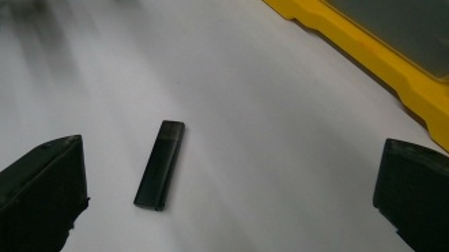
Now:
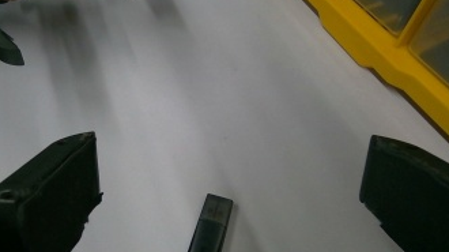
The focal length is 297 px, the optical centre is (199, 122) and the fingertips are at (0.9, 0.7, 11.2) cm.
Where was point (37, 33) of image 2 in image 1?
[10, 23]
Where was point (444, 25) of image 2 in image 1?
out of view
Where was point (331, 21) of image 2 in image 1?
out of view
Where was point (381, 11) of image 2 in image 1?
out of view
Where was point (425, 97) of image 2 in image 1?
[332, 30]
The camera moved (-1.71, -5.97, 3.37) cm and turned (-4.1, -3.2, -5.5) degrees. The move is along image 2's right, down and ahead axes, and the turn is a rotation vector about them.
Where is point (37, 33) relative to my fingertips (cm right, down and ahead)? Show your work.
Match in image 1: (10, 23)
Lens distortion: small
Corrected for the turn = (10, 23) rotated by (4.1, 3.2, 5.5) degrees = (39, -15)
Disparity in y = -15 - 33 = -48 px
Pixels from centre = -15 - 122 = -137 px
Depth = (focal length * move down - pixels from centre * move ahead) / disparity = (297 * (-5.97) - (-137) * 3.37) / (-48) = (-1773.09 - (-461.69)) / (-48) = -1311.4 / (-48) = 27.3 cm
Right of the camera ~ -15.0 cm
Down from the camera ~ -8.3 cm
Offset = (right, down, depth) - fingertips = (-15.0, -8.3, 27.3) - (0.9, 0.7, 11.2) = (-15.9, -9.0, 16.1) cm
Between the fingers? no
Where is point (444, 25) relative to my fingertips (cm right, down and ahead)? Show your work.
Match in image 1: out of view, so can't triangulate
Depth ~ 16.1 cm
Right of the camera = (x - centre x) * depth / focal length = (444 - 199) * 16.1 / 297 = 13.3 cm
Down from the camera = (y - centre y) * depth / focal length = (25 - 122) * 16.1 / 297 = -5.3 cm
Offset = (right, down, depth) - fingertips = (13.3, -5.3, 16.1) - (0.9, 0.7, 11.2) = (12.4, -6.0, 4.9) cm
Between the fingers? no
